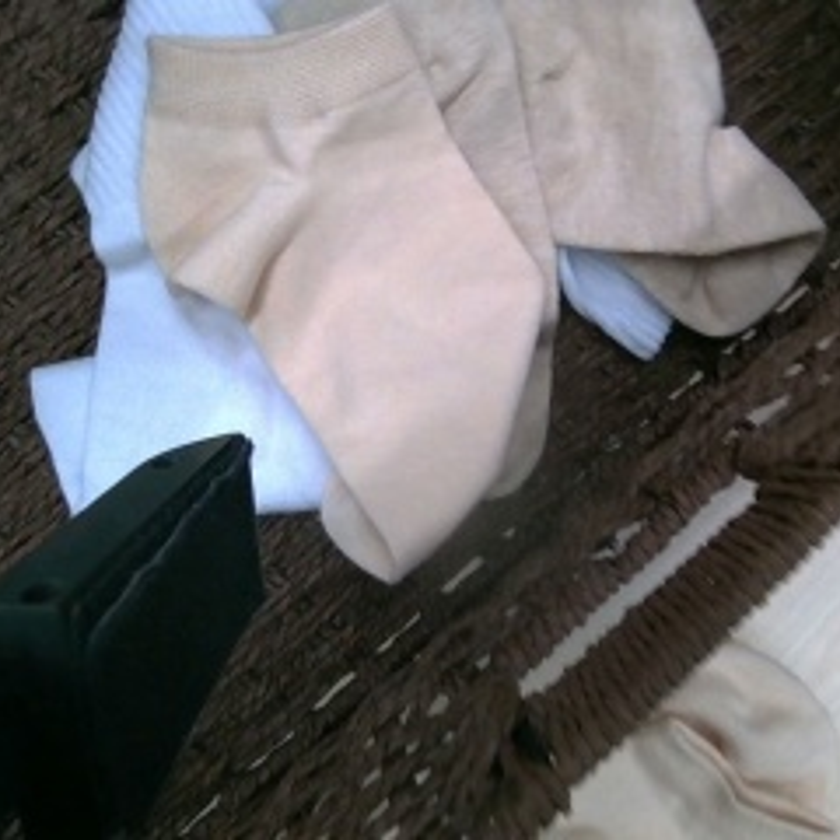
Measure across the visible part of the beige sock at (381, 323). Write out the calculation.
Physical span: about 13.2 cm
Edges: (223, 44), (478, 494)
Span in pixels = sqrt((478 - 223)^2 + (494 - 44)^2) = 517 px
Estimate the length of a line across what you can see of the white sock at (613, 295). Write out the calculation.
Physical span: about 1.8 cm
Edges: (591, 319), (629, 278)
Span in pixels = sqrt((629 - 591)^2 + (319 - 278)^2) = 56 px
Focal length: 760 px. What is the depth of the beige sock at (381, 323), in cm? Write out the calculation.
Distance from the camera = focal length * physical span / span in pixels = 760 * 13.2 / 517 = 19.4 cm
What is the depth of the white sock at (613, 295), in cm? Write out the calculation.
Distance from the camera = focal length * physical span / span in pixels = 760 * 1.8 / 56 = 24.4 cm
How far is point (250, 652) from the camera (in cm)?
22.9
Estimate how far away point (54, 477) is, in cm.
21.9
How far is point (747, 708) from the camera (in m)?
0.265
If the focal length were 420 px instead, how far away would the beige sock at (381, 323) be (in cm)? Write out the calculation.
Distance from the camera = focal length * physical span / span in pixels = 420 * 13.2 / 517 = 10.7 cm
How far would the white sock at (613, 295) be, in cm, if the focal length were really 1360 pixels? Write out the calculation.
Distance from the camera = focal length * physical span / span in pixels = 1360 * 1.8 / 56 = 43.7 cm
